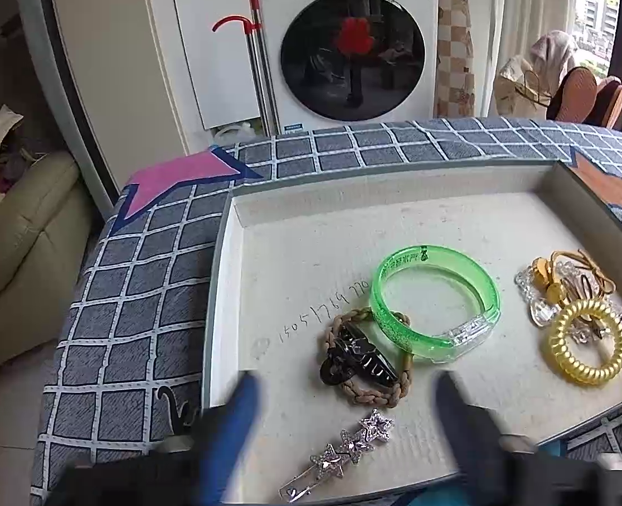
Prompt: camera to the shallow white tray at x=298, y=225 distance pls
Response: 265 mm

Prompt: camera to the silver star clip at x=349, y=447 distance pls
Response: 140 mm

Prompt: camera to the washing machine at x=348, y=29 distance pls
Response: 960 mm

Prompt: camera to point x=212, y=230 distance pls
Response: 282 mm

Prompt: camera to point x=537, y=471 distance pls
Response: 53 mm

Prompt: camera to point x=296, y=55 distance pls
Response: 1013 mm

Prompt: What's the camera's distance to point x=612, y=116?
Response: 606 mm

